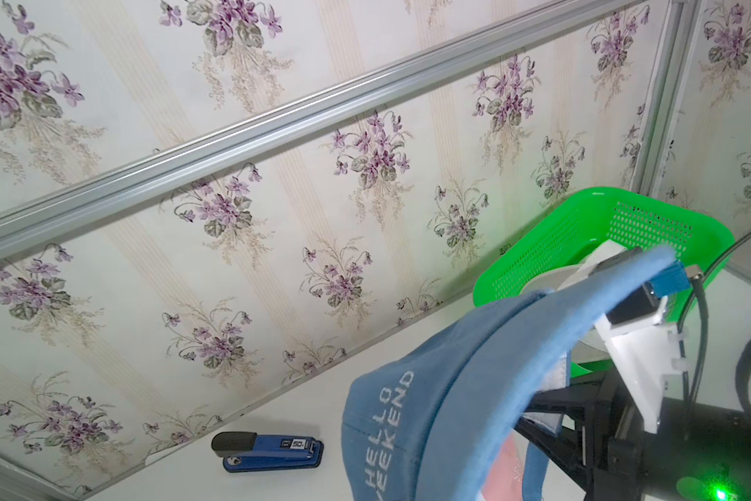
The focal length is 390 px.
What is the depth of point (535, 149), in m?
0.69
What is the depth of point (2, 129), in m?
0.38
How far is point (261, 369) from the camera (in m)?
0.67
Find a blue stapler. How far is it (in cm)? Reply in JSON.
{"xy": [249, 451], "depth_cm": 55.3}
